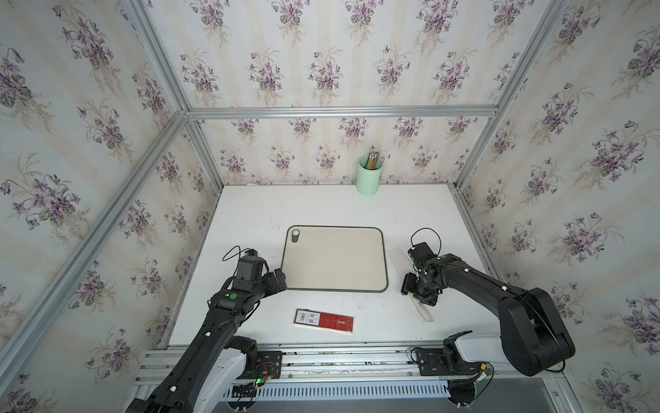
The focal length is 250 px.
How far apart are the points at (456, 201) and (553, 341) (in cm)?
85.4
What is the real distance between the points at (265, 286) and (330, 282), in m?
0.266
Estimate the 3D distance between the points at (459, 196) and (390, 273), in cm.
59.9
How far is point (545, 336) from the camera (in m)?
0.441
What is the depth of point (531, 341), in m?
0.423
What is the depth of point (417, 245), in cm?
74.8
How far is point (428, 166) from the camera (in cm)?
120.6
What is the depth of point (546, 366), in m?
0.419
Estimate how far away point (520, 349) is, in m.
0.433
